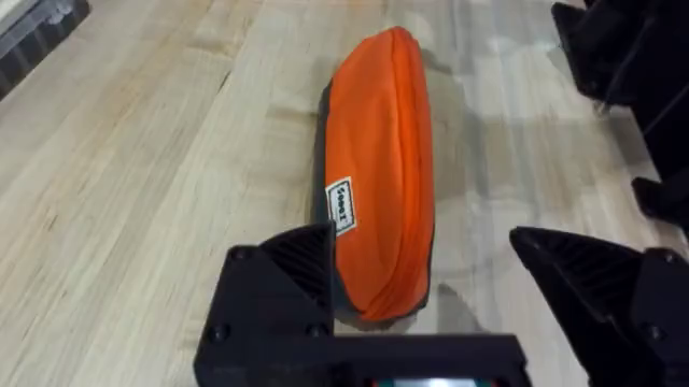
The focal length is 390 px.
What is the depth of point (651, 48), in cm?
41.9
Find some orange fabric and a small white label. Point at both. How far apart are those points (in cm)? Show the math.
Orange fabric: at (379, 146), depth ≈ 23.1 cm
Small white label: at (338, 191), depth ≈ 25.2 cm
Difference in the image plane ≈ 3.6 cm
Depth difference = 25.2 - 23.1 = 2.1 cm
Straight-line distance = √(difference in the image plane² + depth difference²) = √(3.6² + 2.1²) = 4.2 cm
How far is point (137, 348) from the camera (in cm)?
22.4
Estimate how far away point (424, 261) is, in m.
0.213
